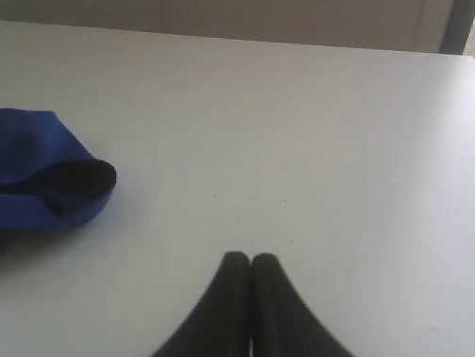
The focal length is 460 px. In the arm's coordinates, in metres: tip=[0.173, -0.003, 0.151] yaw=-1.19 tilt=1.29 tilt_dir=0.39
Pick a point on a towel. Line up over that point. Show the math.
Towel: at (13, 171)
Going straight down, the gripper lands: below the image
Error right in the image: about -0.191 m
Error up in the image: about 0.233 m
Image right, in the arm's axes = (cos(yaw), sin(yaw)) = (cos(-1.19), sin(-1.19)) = (0.372, -0.928)
Image up, in the arm's axes = (-sin(yaw), cos(yaw)) = (0.928, 0.372)
Move = error right * image right + error up * image up = -0.191 * (0.372, -0.928) + 0.233 * (0.928, 0.372) = (0.145, 0.264) m
New position = tip + move = (0.173, -0.003) + (0.145, 0.264) = (0.318, 0.261) m
Distance to move = sqrt(0.145^2 + 0.264^2) = 0.301 m
Lined up to begin with (within 0.02 m)? 0.301 >= 0.02, so no
